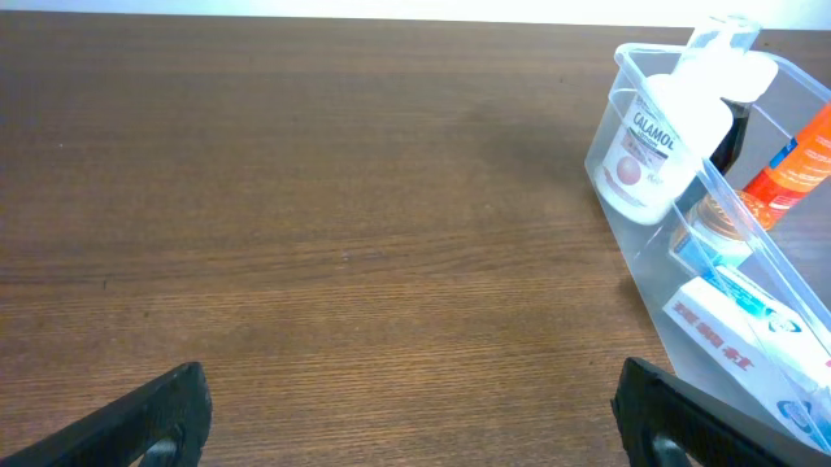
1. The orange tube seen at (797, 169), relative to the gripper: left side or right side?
Looks like right.
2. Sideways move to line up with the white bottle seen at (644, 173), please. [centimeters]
Should be 16.0 centimeters to the right.
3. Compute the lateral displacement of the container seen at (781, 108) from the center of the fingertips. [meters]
For the container seen at (781, 108): 0.267 meters to the right.
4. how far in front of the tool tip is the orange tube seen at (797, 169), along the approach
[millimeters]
Something like 174 millimeters.
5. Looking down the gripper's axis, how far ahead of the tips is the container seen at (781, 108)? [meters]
0.245 meters forward.
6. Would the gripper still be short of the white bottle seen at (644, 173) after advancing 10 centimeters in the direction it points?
Yes.
